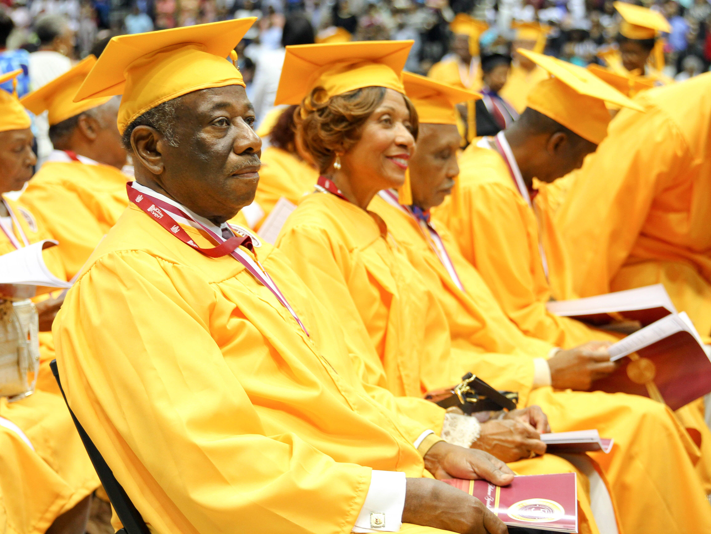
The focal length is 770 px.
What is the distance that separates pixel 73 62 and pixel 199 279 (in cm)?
799

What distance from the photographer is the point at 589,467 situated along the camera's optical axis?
247cm

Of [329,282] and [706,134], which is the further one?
[706,134]

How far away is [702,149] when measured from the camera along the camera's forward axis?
12.6 feet

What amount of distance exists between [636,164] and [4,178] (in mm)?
2962

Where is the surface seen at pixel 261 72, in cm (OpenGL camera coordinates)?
(-81, 168, -664)

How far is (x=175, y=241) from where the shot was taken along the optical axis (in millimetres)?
1847

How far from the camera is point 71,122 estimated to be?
385cm

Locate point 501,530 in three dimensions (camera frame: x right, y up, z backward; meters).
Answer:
(0.35, -0.63, -1.85)

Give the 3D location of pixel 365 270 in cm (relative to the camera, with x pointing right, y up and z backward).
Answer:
(4, -1, -266)

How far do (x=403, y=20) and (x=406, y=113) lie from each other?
1271cm

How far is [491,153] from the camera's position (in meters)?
3.85

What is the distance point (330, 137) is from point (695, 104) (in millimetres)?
2157

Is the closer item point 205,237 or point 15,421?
point 205,237

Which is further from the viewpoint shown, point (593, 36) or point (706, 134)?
point (593, 36)

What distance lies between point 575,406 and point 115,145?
2.58 m

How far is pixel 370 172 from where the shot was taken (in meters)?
2.79

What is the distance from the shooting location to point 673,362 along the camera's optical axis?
2.91 metres

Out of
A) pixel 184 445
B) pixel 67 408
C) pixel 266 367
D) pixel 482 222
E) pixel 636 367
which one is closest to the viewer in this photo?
pixel 184 445

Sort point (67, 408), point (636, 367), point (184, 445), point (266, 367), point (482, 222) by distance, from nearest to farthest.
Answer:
point (184, 445) → point (266, 367) → point (67, 408) → point (636, 367) → point (482, 222)

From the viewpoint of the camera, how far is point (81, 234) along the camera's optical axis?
140 inches

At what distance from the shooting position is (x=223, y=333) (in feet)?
5.89

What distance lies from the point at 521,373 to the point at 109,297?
1.76m
